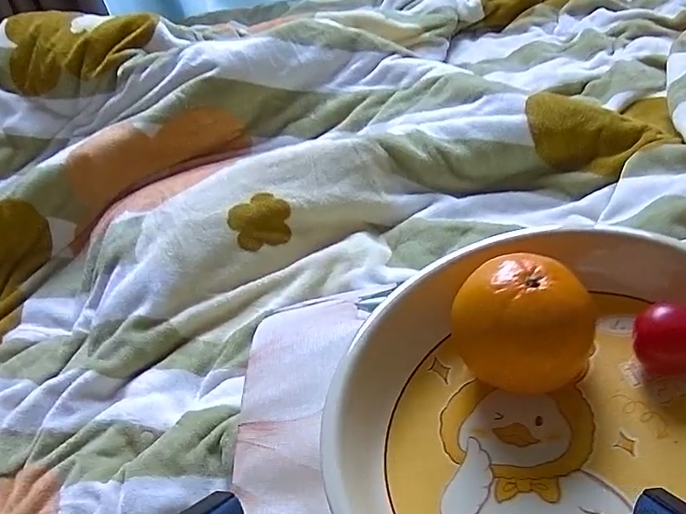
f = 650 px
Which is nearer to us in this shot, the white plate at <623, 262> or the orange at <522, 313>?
orange
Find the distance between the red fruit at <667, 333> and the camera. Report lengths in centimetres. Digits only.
24.8
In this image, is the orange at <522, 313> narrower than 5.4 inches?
yes
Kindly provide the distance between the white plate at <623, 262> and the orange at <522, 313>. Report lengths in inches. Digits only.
3.0
